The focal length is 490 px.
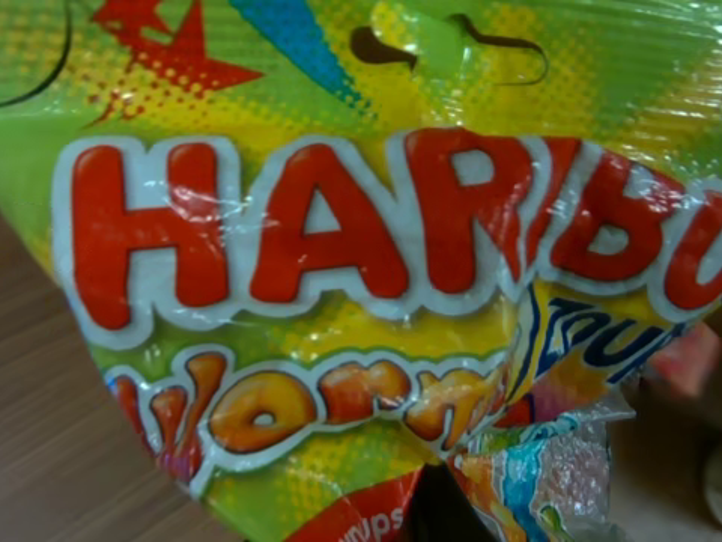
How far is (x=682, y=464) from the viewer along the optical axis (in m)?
0.34

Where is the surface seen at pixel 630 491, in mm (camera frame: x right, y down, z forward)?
(185, 151, 325)

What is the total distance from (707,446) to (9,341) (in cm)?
46.7

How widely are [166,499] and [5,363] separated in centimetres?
11.6

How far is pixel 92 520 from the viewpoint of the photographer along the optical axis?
261mm

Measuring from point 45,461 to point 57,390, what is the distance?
37 mm

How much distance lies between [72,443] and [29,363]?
51 mm

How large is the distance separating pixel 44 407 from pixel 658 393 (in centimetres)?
40.4

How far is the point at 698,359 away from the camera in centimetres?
35.9

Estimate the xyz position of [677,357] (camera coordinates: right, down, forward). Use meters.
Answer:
(0.235, 0.064, 0.351)

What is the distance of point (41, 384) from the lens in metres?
0.28

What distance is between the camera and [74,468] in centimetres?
26.6

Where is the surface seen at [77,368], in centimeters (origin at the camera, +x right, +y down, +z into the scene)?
(-16.0, 5.5, 28.1)

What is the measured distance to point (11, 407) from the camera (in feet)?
0.88

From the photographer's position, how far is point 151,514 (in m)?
0.27

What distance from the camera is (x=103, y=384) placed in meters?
0.28

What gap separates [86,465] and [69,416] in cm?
2.9

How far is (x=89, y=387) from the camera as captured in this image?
0.28 meters
